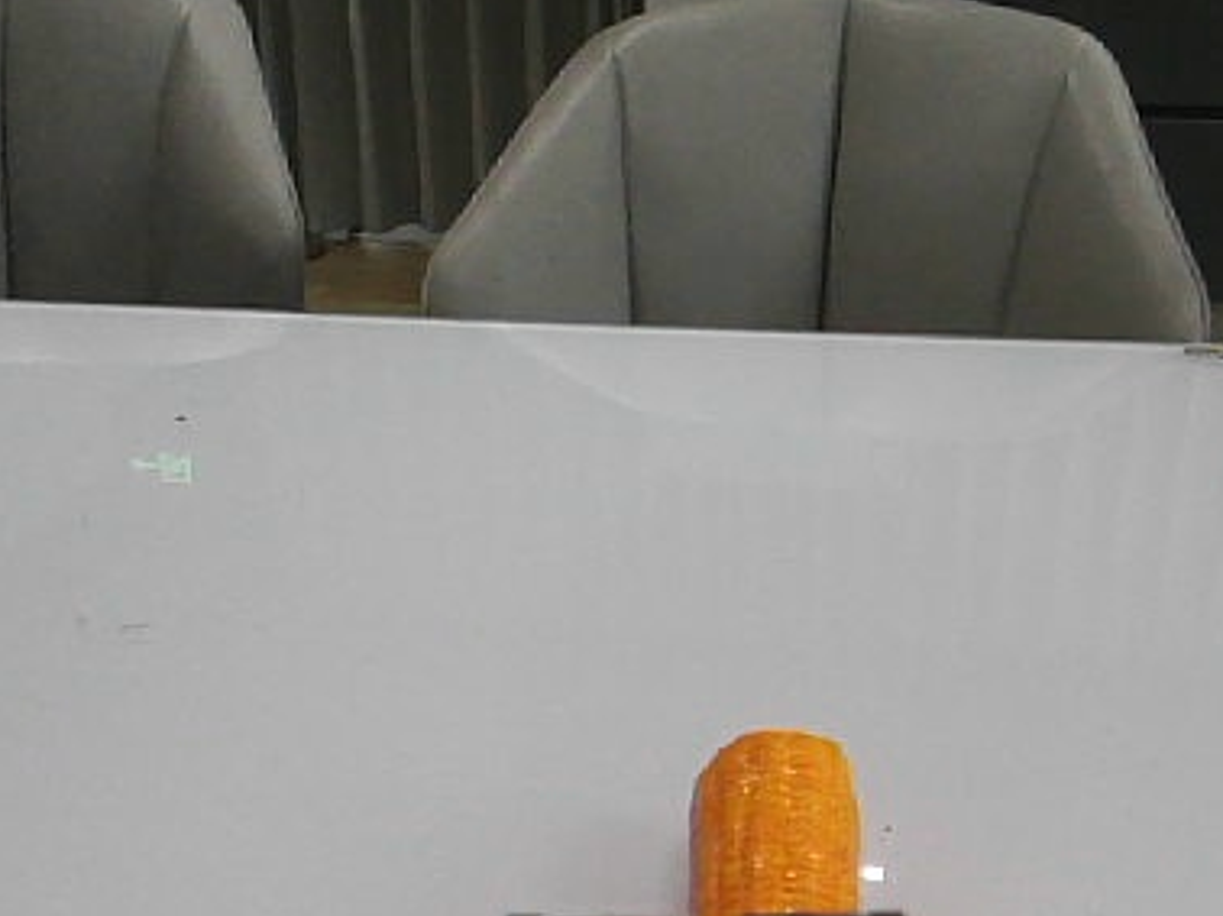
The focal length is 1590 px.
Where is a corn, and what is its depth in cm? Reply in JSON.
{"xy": [771, 826], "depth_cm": 37.7}
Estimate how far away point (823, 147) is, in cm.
104.6
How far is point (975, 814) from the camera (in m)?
0.460
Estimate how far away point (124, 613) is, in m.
0.570
